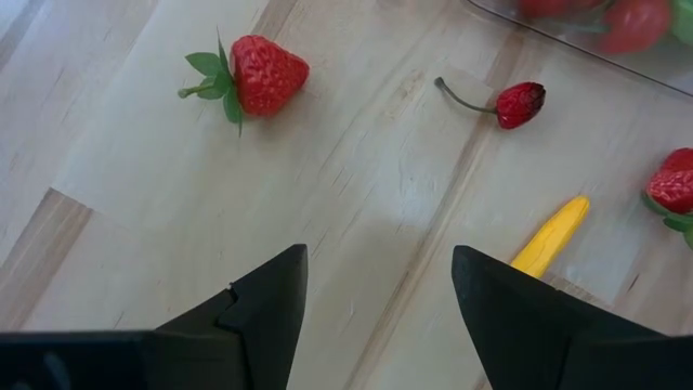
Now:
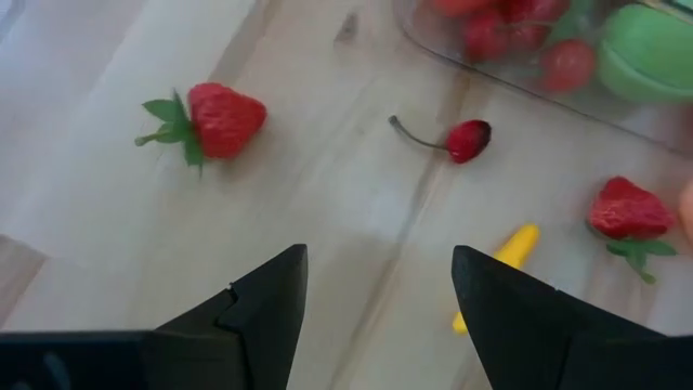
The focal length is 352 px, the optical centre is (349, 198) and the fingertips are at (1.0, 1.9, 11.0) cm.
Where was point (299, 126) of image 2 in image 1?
[341, 85]
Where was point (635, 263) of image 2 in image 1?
[691, 240]
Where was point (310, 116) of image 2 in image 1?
[352, 75]
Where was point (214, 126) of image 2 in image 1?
[256, 80]
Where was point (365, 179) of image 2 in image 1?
[407, 144]
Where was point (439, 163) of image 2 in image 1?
[485, 129]
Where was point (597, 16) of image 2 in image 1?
out of view
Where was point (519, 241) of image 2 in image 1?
[566, 215]
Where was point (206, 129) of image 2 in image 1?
[248, 83]
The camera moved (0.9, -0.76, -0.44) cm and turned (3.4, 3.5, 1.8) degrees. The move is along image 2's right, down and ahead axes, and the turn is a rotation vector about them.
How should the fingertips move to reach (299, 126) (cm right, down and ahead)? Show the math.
Same point in image 1: (341, 85)
Lens distortion: small
Without the rotation = (341, 85) rotated by (-3.4, -3.5, -1.8) degrees = (317, 108)
Disparity in x = 317 − 299 = 18 px
Pixels from centre = 317 − 349 = -32 px
Depth = (focal length × move right − pixels from centre × move ahead) / disparity = (352 × 0.9 − (-32) × (-0.44)) / 18 = (316.8 − 14.08) / 18 = 302.72 / 18 = 16.8 cm
Right of the camera = (x − centre x) × depth / focal length = (299 − 349) × 16.8 / 352 = -2.4 cm
Down from the camera = (y − centre y) × depth / focal length = (126 − 198) × 16.8 / 352 = -3.4 cm
Offset = (right, down, depth) − fingertips = (-2.4, -3.4, 16.8) − (1.0, 1.9, 11.0) = (-3.4, -5.3, 5.8) cm
Would closing now pinch that exact spot? no
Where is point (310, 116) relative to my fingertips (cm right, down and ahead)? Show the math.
Same point in image 1: (352, 75)
Lens distortion: small
Without the rotation = (352, 75) rotated by (-3.4, -3.5, -1.8) degrees = (327, 98)
Disparity in y = 98 − 116 = -18 px
Pixels from centre = 98 − 198 = -100 px
Depth = (focal length × move down − pixels from centre × move ahead) / disparity = (352 × (-0.76) − (-100) × (-0.44)) / (-18) = (-267.52 − 44) / (-18) = -311.52 / (-18) = 17.3 cm
Right of the camera = (x − centre x) × depth / focal length = (310 − 349) × 17.3 / 352 = -1.9 cm
Down from the camera = (y − centre y) × depth / focal length = (116 − 198) × 17.3 / 352 = -4.0 cm
Offset = (right, down, depth) − fingertips = (-1.9, -4.0, 17.3) − (1.0, 1.9, 11.0) = (-2.9, -5.9, 6.3) cm
Would closing now pinch that exact spot? no
